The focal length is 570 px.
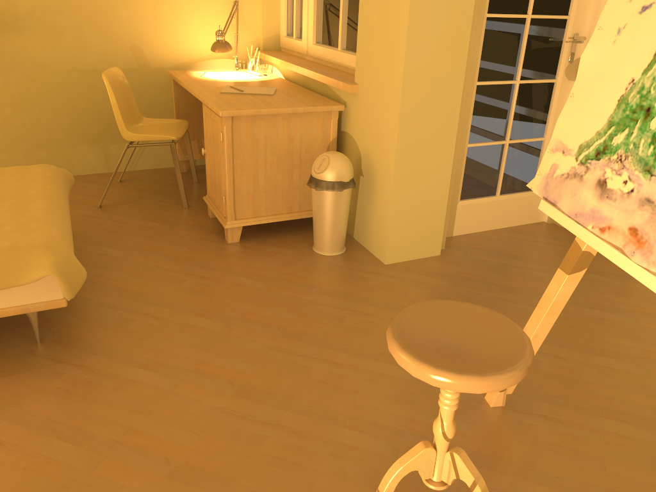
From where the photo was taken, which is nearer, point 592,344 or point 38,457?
point 38,457

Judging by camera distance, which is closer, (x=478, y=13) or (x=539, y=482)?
(x=539, y=482)

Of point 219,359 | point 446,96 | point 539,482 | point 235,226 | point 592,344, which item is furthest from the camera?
point 235,226

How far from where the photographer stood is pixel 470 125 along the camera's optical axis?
3.05m

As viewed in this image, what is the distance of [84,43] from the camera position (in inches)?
147

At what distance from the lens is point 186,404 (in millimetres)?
1908

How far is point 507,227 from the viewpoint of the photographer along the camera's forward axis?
3461 mm

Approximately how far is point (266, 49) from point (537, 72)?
78.3 inches

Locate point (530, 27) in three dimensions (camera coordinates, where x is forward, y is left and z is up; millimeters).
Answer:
(2970, -1057, 1140)

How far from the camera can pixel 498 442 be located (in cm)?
181

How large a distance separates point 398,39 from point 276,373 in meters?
1.54

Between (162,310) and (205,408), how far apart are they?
0.68 meters

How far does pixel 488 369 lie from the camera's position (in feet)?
4.10

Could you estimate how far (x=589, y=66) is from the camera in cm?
162

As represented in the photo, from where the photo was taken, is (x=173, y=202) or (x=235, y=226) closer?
(x=235, y=226)

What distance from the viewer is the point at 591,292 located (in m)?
2.75

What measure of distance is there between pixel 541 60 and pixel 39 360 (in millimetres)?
2820

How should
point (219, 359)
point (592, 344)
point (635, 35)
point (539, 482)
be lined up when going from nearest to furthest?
1. point (635, 35)
2. point (539, 482)
3. point (219, 359)
4. point (592, 344)

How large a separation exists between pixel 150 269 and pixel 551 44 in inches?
95.2

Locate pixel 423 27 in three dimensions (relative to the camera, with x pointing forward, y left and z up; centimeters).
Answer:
(248, -42, 96)

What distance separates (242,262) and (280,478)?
1.41 meters

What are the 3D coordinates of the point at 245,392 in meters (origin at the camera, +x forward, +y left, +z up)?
(1.98, 0.29, -0.51)

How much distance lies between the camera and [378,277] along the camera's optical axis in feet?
9.19
